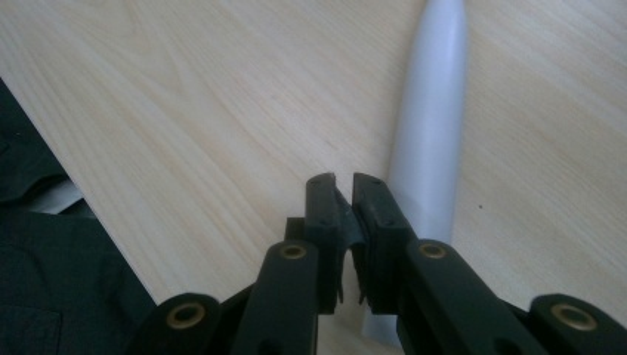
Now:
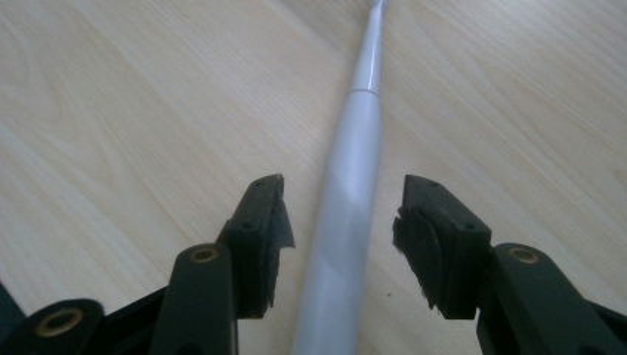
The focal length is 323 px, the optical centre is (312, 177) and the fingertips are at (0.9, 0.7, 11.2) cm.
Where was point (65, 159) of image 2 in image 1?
[137, 69]
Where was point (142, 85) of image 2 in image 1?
[213, 3]
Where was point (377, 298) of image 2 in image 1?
[469, 210]
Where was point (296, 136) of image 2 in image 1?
[370, 49]
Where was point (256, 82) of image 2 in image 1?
out of view
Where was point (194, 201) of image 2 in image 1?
[263, 108]
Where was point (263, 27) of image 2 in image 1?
out of view
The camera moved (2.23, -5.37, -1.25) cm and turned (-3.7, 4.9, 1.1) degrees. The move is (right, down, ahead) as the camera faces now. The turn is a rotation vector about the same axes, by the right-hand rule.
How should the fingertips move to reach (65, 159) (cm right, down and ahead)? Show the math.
Same point in image 1: (137, 69)
Lens distortion: small
With the camera's turn undone = (137, 69) rotated by (3.7, -4.9, -1.1) degrees = (92, 43)
Disparity in y = 43 - 159 = -116 px
Pixels from centre = 43 - 177 = -134 px
Depth = (focal length × move down - pixels from centre × move ahead) / disparity = (323 × (-5.37) - (-134) × (-1.25)) / (-116) = (-1734.51 - 167.5) / (-116) = -1902.01 / (-116) = 16.4 cm
Right of the camera ≈ -12.7 cm
Down from the camera ≈ -0.9 cm
From the fingertips = (right, down, depth) - fingertips = (-12.7, -0.9, 16.4) - (0.9, 0.7, 11.2) = (-13.6, -1.6, 5.2) cm
Is that point where the fingertips would close? no
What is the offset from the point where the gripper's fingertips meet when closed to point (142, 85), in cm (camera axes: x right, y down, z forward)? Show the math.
Same point in image 1: (213, 3)
Lens distortion: small
With the camera's turn undone = (213, 3) rotated by (3.7, -4.9, -1.1) degrees = (173, -29)
Disparity in y = -29 - 85 = -114 px
Pixels from centre = -29 - 177 = -206 px
Depth = (focal length × move down - pixels from centre × move ahead) / disparity = (323 × (-5.37) - (-206) × (-1.25)) / (-114) = (-1734.51 - 257.5) / (-114) = -1992.01 / (-114) = 17.5 cm
Right of the camera = (x - centre x) × depth / focal length = (142 - 312) × 17.5 / 323 = -9.2 cm
Down from the camera = (y - centre y) × depth / focal length = (85 - 177) × 17.5 / 323 = -5.0 cm
From the fingertips = (right, down, depth) - fingertips = (-9.2, -5.0, 17.5) - (0.9, 0.7, 11.2) = (-10.1, -5.7, 6.3) cm
Is that point where the fingertips would close? no
